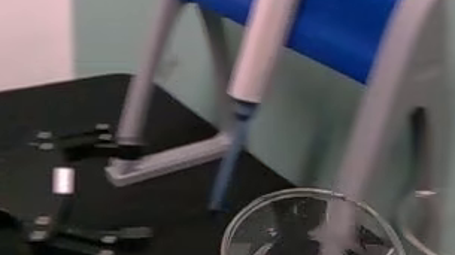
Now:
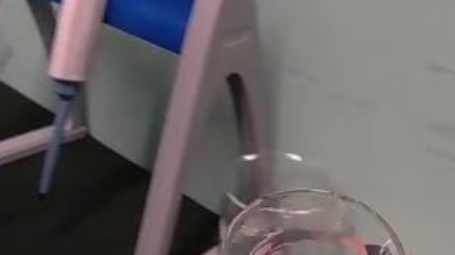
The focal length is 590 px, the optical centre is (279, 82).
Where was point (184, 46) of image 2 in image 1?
[371, 76]
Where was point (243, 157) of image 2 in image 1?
[418, 192]
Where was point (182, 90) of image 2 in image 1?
[367, 121]
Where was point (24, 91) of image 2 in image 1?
[186, 103]
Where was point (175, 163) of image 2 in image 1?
[353, 196]
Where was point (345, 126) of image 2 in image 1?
out of view
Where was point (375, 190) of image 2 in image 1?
out of view
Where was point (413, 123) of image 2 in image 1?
out of view
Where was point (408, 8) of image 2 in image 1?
out of view
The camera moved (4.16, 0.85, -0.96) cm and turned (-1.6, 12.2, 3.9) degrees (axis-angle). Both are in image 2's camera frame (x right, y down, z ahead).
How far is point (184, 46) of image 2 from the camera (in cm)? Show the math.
Match in image 1: (371, 76)
Lens distortion: small
With the camera's turn undone = (371, 76) rotated by (1.6, -12.2, -3.9) degrees = (244, 58)
Shift in x = 244 − 184 = 60 px
Pixels from centre = 244 − 279 = -35 px
Depth = (focal length × move right − pixels from centre × move ahead) ÷ shift = (590 × 4.16 − (-35) × (-0.96)) ÷ 60 = (2454.4 − 33.6) ÷ 60 = 2420.8 ÷ 60 = 40.3 cm
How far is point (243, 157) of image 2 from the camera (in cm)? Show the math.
Match in image 1: (418, 192)
Lens distortion: small
With the camera's turn undone = (418, 192) rotated by (1.6, -12.2, -3.9) degrees = (296, 167)
Shift in x = 296 − 243 = 53 px
Pixels from centre = 296 − 279 = 17 px
Depth = (focal length × move right − pixels from centre × move ahead) ÷ shift = (590 × 4.16 − 17 × (-0.96)) ÷ 53 = (2454.4 − (-16.32)) ÷ 53 = 2470.72 ÷ 53 = 46.6 cm
